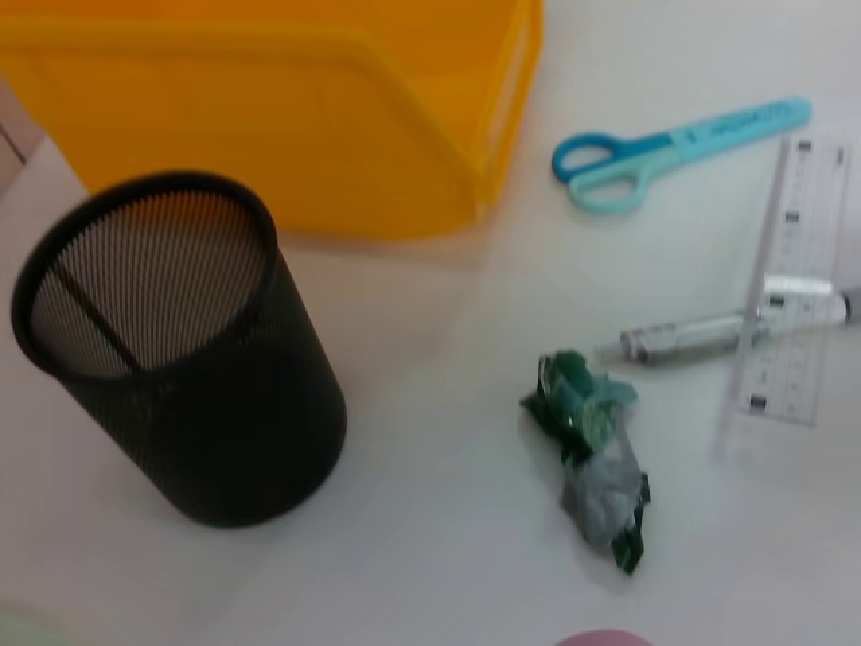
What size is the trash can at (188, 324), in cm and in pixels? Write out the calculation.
Real size ≈ 12.9 cm
Edge pixels: (75, 210), (331, 468)
Size in the image = sqrt((331 - 75)^2 + (468 - 210)^2) = 363 px
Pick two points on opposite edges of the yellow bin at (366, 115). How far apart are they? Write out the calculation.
Real size ≈ 21.3 cm
Edge pixels: (36, 119), (519, 119)
Size in the image = 519 - 36 = 483 px
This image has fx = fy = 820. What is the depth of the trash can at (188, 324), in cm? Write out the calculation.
Distance = focal length * real size / size in the image = 820 * 12.9 / 363 = 29.1 cm
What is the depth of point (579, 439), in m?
0.29
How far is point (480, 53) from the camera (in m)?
0.41
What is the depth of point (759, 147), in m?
0.38
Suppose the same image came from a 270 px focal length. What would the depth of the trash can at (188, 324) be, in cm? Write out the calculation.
Distance = focal length * real size / size in the image = 270 * 12.9 / 363 = 9.6 cm
